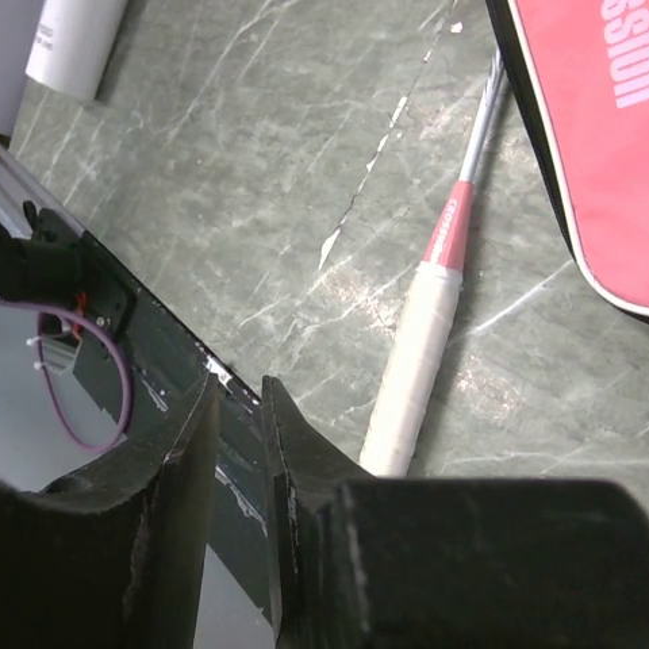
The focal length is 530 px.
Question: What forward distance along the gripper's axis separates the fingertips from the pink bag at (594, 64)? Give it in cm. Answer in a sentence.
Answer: The axial distance from the jaws to the pink bag at (594, 64) is 13.7 cm.

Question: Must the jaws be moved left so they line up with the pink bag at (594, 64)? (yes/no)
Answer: No.

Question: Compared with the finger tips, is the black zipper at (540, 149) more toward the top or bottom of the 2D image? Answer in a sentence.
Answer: The black zipper at (540, 149) is nearer the top of the 2D image than the finger tips.

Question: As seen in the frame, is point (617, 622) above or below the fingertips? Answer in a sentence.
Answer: In the frame, point (617, 622) is below the fingertips.

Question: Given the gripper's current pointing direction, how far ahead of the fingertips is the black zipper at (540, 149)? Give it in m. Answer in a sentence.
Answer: The forward offset of the black zipper at (540, 149) from the gripper's fingertips along the gripper's pointing direction is 0.128 m.

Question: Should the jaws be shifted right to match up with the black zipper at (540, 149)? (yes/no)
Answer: Yes.

